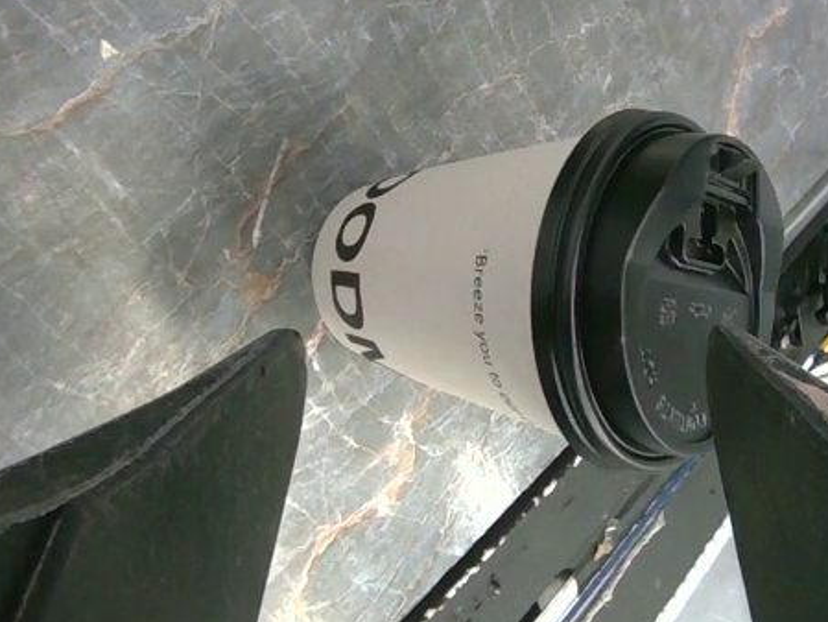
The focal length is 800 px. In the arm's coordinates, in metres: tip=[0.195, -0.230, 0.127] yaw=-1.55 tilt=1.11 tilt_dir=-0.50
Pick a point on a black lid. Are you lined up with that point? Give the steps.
Black lid: pixel (659, 244)
Where the gripper would land if lowered straight down: (218, 317)
Offset right in the picture ≈ 0.044 m
Offset up in the picture ≈ 0.019 m
Picture right, in the arm's axes = (cos(yaw), sin(yaw)) = (cos(-1.55), sin(-1.55)) = (0.021, -1.000)
Picture up, in the arm's axes = (-sin(yaw), cos(yaw)) = (1.000, 0.021)
Move = offset right * picture right + offset up * picture up = 0.044 * (0.021, -1.000) + 0.019 * (1.000, 0.021) = (0.020, -0.044) m
Goal = tip + move = (0.195, -0.230) + (0.020, -0.044) = (0.215, -0.274) m
Length of the move = sqrt(0.020^2 + (-0.044)^2) = 0.048 m
Lined up (within 0.02 m)? 0.048 >= 0.02, so no
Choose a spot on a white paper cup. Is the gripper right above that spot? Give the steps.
White paper cup: pixel (496, 287)
Where the gripper would land if lowered straight down: (218, 317)
Offset right in the picture ≈ 0.022 m
Offset up in the picture ≈ 0.011 m
Picture right, in the arm's axes = (cos(yaw), sin(yaw)) = (cos(-1.55), sin(-1.55)) = (0.021, -1.000)
Picture up, in the arm's axes = (-sin(yaw), cos(yaw)) = (1.000, 0.021)
Move = offset right * picture right + offset up * picture up = 0.022 * (0.021, -1.000) + 0.011 * (1.000, 0.021) = (0.011, -0.022) m
Goal = tip + move = (0.195, -0.230) + (0.011, -0.022) = (0.206, -0.252) m
Length of the move = sqrt(0.011^2 + (-0.022)^2) = 0.025 m
Lined up (within 0.02 m)? 0.025 >= 0.02, so no
